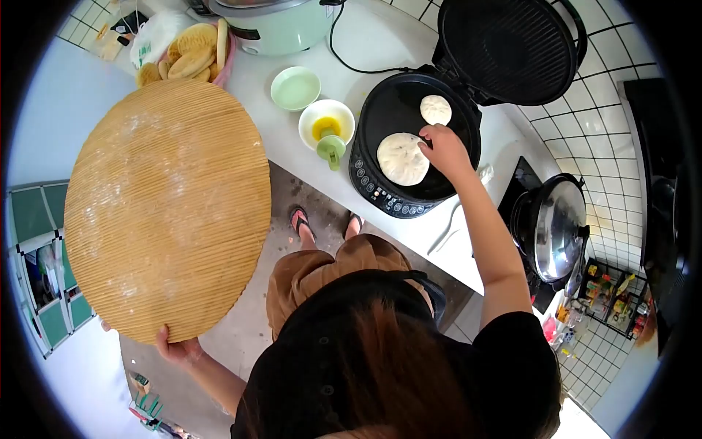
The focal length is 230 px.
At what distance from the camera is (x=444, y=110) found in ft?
1.630

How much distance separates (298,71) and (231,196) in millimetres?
334

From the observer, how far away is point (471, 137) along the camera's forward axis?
0.518 m

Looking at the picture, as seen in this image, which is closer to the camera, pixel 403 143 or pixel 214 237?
pixel 214 237

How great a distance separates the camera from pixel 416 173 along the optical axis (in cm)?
51.4

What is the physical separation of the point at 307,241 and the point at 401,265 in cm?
78.3

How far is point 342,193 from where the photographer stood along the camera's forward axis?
1.869 ft

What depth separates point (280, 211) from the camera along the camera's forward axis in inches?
49.69

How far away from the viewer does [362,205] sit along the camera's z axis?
58.7cm

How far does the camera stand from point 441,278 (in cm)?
132.4

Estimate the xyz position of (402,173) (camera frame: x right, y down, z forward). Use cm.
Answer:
(12.9, -10.2, 51.3)

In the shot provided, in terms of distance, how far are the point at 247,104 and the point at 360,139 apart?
320 millimetres

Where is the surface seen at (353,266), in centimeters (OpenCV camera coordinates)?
(1.1, 9.5, 42.6)

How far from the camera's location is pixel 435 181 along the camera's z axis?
524 millimetres

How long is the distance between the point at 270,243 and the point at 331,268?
924 mm

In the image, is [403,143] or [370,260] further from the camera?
[403,143]

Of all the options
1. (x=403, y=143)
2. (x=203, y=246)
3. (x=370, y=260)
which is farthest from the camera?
(x=403, y=143)

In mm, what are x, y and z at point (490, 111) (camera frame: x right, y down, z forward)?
(442, -329, 540)

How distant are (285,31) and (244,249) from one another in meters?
0.590

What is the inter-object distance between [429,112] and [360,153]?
0.698 ft

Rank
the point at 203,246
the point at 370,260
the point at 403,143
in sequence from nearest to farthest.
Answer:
the point at 203,246 < the point at 370,260 < the point at 403,143

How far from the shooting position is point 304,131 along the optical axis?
487 mm
